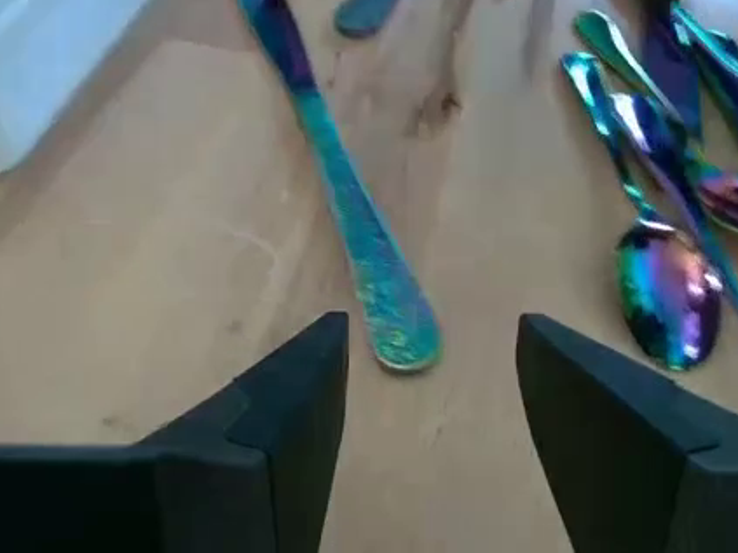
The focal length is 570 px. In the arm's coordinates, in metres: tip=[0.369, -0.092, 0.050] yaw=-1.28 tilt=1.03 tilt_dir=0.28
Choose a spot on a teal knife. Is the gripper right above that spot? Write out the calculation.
Teal knife: at (403, 327)
Spot straight below the gripper: (405, 430)
Error right in the image ≈ 0.001 m
Error up in the image ≈ 0.028 m
Image right, in the arm's axes = (cos(yaw), sin(yaw)) = (cos(-1.28), sin(-1.28)) = (0.287, -0.958)
Image up, in the arm's axes = (-sin(yaw), cos(yaw)) = (0.958, 0.287)
Move = error right × image right + error up × image up = 0.001 × (0.287, -0.958) + 0.028 × (0.958, 0.287) = (0.027, 0.007) m
Target = tip + move = (0.369, -0.092) + (0.027, 0.007) = (0.396, -0.085) m
Distance to move = √(0.027² + 0.007²) = 0.028 m
Lined up (within 0.02 m)? 0.028 ≥ 0.02, so no
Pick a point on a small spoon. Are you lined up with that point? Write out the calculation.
Small spoon: at (670, 288)
Spot straight below the gripper: (405, 430)
Error right in the image ≈ 0.075 m
Error up in the image ≈ 0.036 m
Image right, in the arm's axes = (cos(yaw), sin(yaw)) = (cos(-1.28), sin(-1.28)) = (0.287, -0.958)
Image up, in the arm's axes = (-sin(yaw), cos(yaw)) = (0.958, 0.287)
Move = error right × image right + error up × image up = 0.075 × (0.287, -0.958) + 0.036 × (0.958, 0.287) = (0.056, -0.062) m
Target = tip + move = (0.369, -0.092) + (0.056, -0.062) = (0.425, -0.154) m
Distance to move = √(0.056² + (-0.062)²) = 0.084 m
Lined up (within 0.02 m)? 0.084 ≥ 0.02, so no
